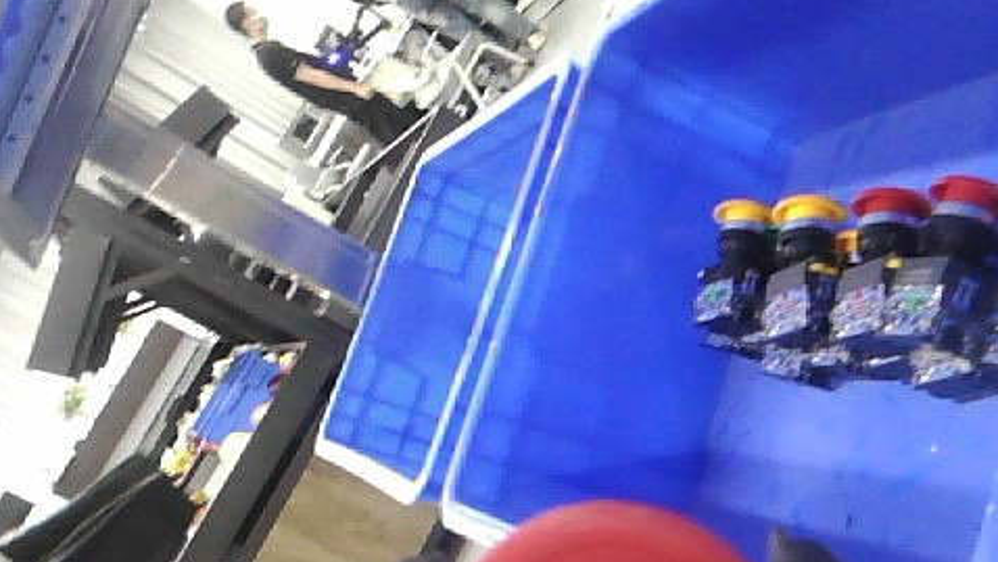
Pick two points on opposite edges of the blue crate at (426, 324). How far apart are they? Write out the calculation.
Real span ≈ 32.6 cm
Edges: (372, 484), (501, 100)
Span in pixels = sqrt((501 - 372)^2 + (484 - 100)^2) = 405 px
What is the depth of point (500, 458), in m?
0.61
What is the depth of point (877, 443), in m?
0.53
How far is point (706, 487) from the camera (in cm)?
65.5
